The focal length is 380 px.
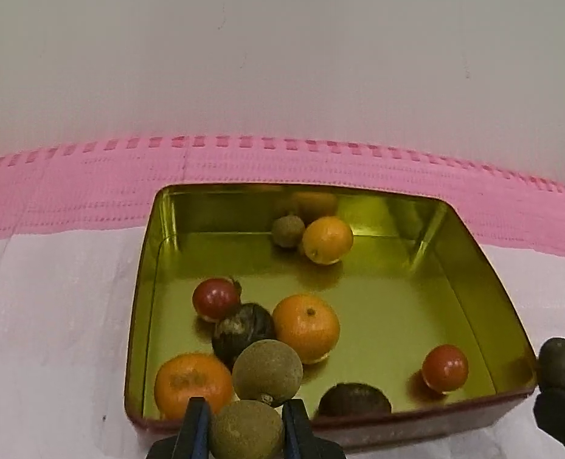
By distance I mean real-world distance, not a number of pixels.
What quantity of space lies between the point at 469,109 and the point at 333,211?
28.8 centimetres

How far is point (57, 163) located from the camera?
36.0 cm

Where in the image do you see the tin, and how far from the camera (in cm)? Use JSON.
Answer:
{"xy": [468, 244], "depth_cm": 26.6}

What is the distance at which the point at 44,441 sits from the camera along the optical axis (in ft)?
0.50

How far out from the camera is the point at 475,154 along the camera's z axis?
0.47 meters

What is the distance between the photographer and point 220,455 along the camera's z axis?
0.303 ft

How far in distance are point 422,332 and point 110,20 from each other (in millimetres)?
407

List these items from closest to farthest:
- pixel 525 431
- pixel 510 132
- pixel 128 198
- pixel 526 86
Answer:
pixel 525 431 < pixel 128 198 < pixel 526 86 < pixel 510 132

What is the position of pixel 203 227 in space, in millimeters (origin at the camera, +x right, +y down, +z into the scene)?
(-62, -2, 289)

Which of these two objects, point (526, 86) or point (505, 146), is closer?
point (526, 86)

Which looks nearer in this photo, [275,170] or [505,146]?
[275,170]

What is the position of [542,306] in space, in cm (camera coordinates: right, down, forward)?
(25.4, 5.8, 29.3)

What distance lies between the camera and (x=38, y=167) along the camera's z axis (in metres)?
0.35

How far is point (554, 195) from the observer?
0.47 meters

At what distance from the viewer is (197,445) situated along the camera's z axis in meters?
0.08

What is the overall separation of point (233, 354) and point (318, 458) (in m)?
0.12

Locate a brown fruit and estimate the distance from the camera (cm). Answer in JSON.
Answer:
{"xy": [247, 435], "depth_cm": 9.3}

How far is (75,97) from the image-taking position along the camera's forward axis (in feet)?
1.18

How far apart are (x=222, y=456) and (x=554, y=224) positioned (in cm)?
52.0
